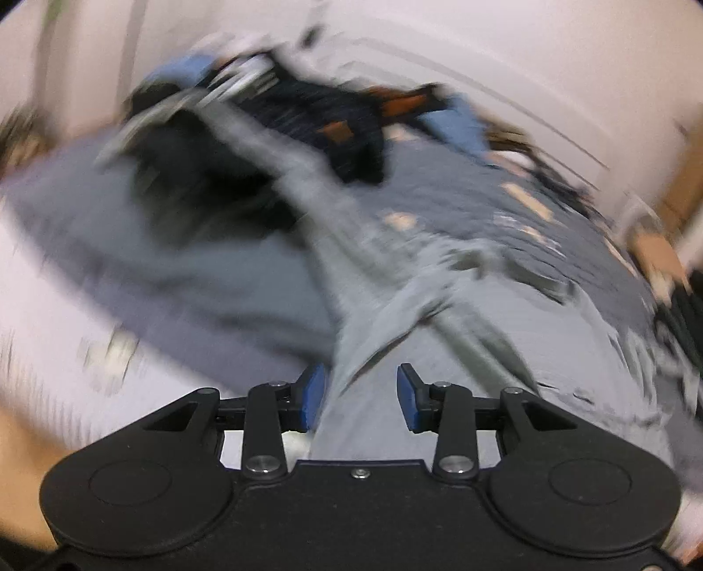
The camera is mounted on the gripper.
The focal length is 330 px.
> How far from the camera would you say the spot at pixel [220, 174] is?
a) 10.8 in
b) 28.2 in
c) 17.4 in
a)
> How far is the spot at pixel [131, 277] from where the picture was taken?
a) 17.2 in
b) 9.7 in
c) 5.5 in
b)
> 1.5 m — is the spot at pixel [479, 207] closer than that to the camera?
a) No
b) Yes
b)
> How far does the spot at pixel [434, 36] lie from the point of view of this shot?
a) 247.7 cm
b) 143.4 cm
b)
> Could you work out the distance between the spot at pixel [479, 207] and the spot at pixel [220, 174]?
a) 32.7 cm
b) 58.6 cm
b)
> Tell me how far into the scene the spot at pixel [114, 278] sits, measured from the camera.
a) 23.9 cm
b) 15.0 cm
a)
